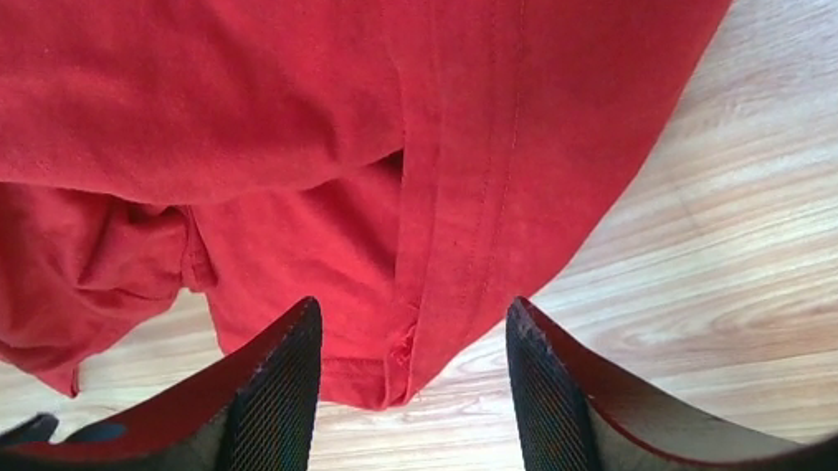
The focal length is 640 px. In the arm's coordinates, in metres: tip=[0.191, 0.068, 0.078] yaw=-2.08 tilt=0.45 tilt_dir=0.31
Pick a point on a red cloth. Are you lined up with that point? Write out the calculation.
Red cloth: at (362, 71)
Going straight down, the gripper lands at: (464, 225)
Error right in the picture ≈ -0.028 m
Error up in the picture ≈ 0.043 m
Picture right, in the arm's axes = (cos(yaw), sin(yaw)) = (cos(-2.08), sin(-2.08)) = (-0.487, -0.873)
Picture up, in the arm's axes = (-sin(yaw), cos(yaw)) = (0.873, -0.487)
Move = error right × picture right + error up × picture up = -0.028 × (-0.487, -0.873) + 0.043 × (0.873, -0.487) = (0.051, 0.004) m
Goal = tip + move = (0.191, 0.068) + (0.051, 0.004) = (0.242, 0.072) m
Length of the move = √(0.051² + 0.004²) = 0.051 m
Lined up (within 0.02 m)? 0.051 ≥ 0.02, so no
